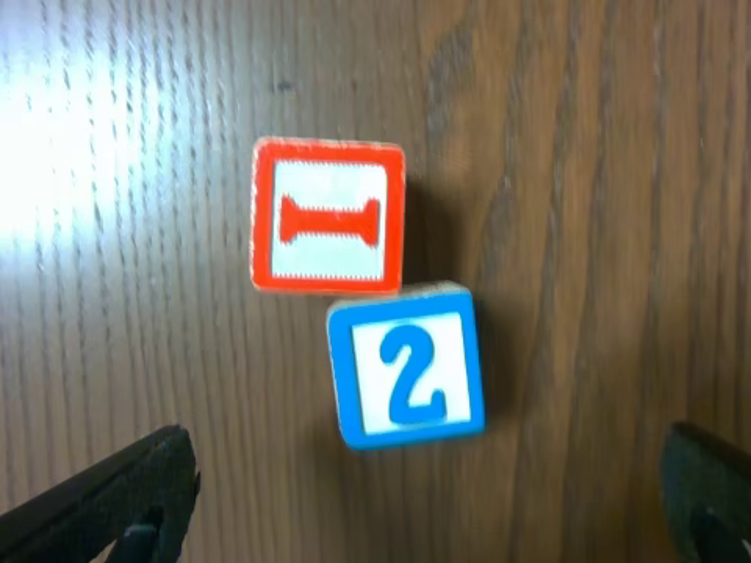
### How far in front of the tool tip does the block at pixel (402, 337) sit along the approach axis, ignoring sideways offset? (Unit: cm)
1.6 centimetres

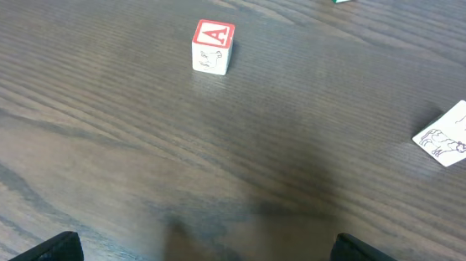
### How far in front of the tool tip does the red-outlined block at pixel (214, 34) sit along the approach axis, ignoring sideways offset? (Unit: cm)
16.9 centimetres

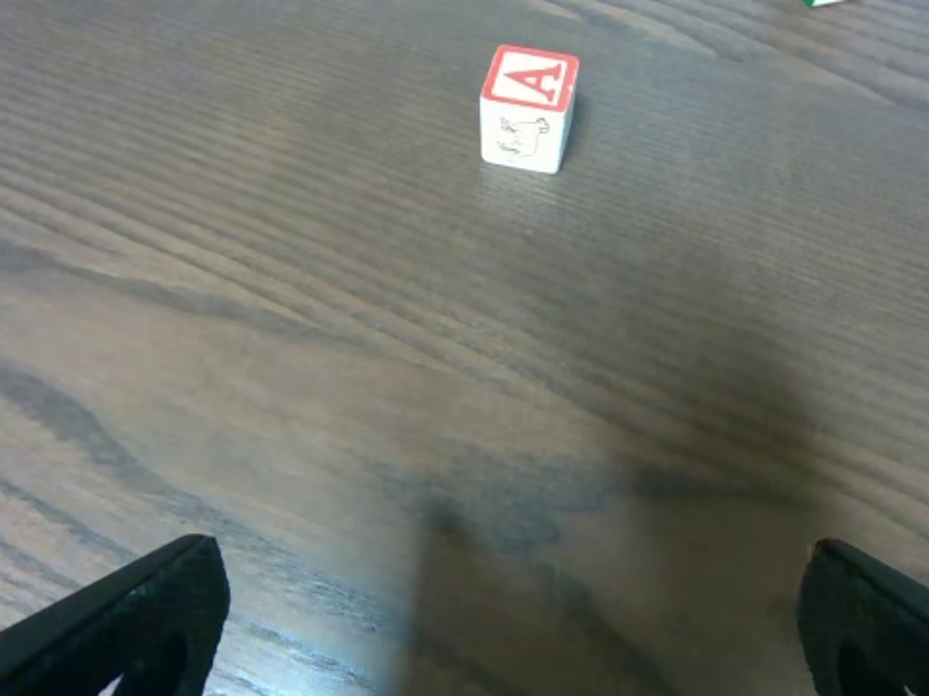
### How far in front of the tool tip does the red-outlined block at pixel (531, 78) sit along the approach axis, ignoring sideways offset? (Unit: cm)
16.9 centimetres

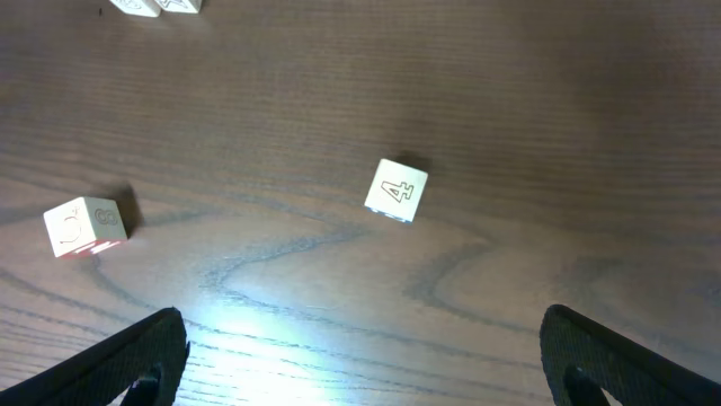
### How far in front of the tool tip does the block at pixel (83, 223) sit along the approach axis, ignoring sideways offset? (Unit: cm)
13.0 centimetres

